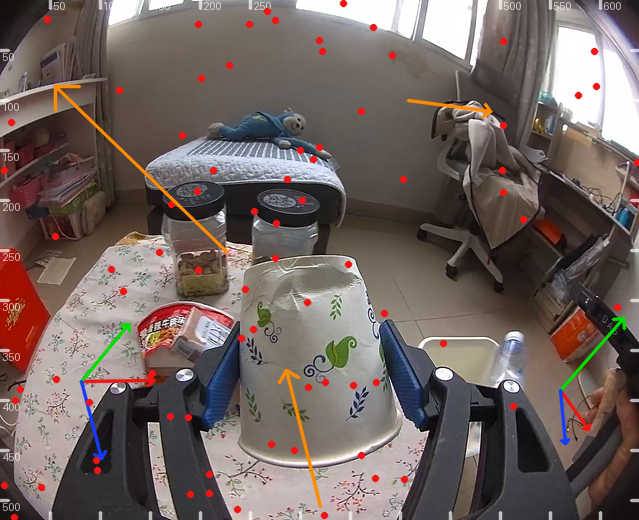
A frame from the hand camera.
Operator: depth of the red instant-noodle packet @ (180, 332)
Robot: 21.7 centimeters
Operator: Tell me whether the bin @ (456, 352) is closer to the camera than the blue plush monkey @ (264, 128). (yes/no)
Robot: yes
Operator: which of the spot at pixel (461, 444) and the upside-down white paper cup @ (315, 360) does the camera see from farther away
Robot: the upside-down white paper cup @ (315, 360)
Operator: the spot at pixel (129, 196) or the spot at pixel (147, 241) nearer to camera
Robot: the spot at pixel (147, 241)
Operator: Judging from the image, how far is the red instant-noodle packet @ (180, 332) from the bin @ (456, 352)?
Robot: 46.1 centimeters
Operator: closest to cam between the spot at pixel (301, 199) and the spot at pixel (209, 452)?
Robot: the spot at pixel (209, 452)
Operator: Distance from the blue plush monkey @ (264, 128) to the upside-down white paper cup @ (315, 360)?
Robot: 89.9 centimeters
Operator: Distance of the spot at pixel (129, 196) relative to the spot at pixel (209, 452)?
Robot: 136.6 centimeters
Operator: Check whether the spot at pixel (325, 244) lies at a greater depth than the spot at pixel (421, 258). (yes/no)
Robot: no
